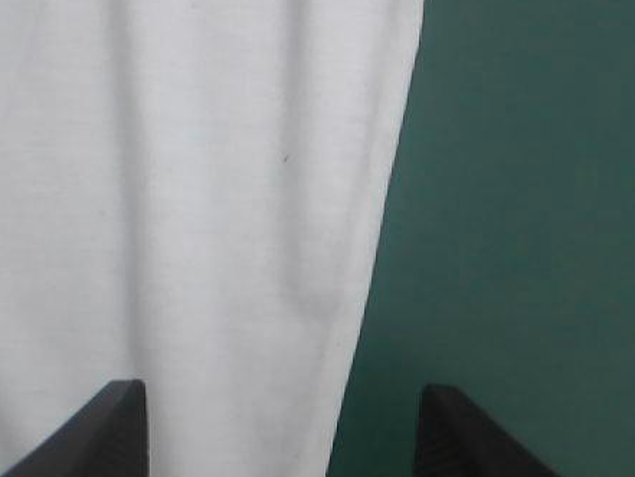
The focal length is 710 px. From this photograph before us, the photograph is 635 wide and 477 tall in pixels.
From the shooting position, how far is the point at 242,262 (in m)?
0.246

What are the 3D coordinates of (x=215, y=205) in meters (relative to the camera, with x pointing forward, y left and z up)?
(0.251, 0.036, 0.012)

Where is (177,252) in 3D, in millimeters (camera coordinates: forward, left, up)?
(251, 50, -5)

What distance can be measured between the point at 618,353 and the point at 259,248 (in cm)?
12.4

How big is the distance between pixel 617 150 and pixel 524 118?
3.3 centimetres

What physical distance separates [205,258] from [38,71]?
9.9cm

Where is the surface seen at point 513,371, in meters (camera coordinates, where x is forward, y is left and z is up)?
(0.244, -0.066, -0.045)

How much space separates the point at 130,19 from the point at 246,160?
0.241ft

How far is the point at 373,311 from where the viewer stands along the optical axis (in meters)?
0.249

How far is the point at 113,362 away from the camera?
0.247 m

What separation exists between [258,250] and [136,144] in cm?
6.2

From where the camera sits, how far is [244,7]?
0.257m

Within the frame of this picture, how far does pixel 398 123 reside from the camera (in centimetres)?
26.0

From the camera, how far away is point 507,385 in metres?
0.244

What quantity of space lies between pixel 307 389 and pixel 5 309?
0.370 feet

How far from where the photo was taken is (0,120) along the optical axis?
0.867 feet

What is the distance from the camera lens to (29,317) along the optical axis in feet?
0.818

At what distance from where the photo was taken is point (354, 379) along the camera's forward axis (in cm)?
24.6
